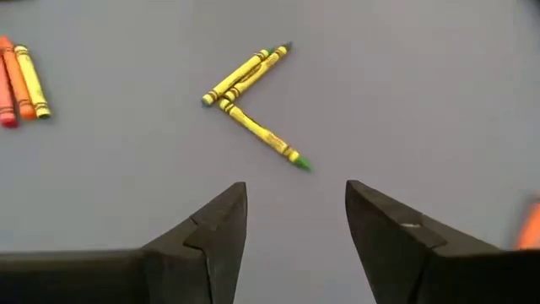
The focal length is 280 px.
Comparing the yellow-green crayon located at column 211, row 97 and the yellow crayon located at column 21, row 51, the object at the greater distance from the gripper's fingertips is the yellow crayon.
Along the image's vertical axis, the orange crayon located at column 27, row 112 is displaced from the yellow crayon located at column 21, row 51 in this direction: down.
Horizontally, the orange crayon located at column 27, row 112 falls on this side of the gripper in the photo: left
